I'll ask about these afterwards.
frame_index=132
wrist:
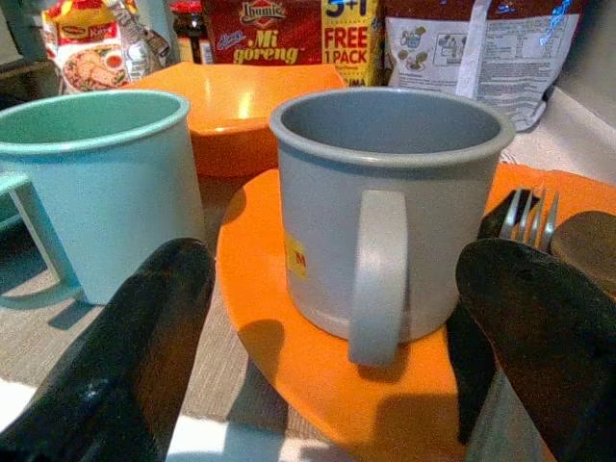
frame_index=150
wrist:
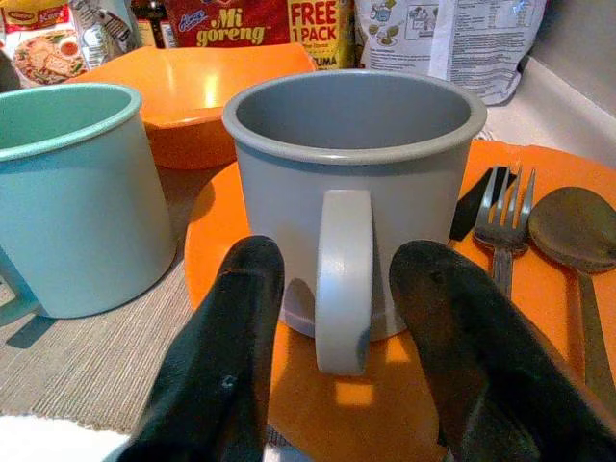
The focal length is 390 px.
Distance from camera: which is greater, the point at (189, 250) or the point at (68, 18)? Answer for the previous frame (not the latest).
the point at (68, 18)
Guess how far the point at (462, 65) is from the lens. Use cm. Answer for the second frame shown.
around 34.0 cm
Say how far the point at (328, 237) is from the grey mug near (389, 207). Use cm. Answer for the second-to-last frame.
around 2.6 cm
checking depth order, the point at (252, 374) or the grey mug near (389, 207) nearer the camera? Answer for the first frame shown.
the grey mug near (389, 207)
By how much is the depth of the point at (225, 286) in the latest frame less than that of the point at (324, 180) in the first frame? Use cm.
3.8 cm
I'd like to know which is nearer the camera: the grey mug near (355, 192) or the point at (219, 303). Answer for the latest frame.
the point at (219, 303)
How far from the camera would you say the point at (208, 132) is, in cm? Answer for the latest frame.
around 22.0 cm
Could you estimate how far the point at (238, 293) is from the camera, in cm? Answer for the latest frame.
around 7.5 cm
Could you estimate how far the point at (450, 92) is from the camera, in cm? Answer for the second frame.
around 14.9 cm
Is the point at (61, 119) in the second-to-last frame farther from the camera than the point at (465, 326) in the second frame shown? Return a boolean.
true
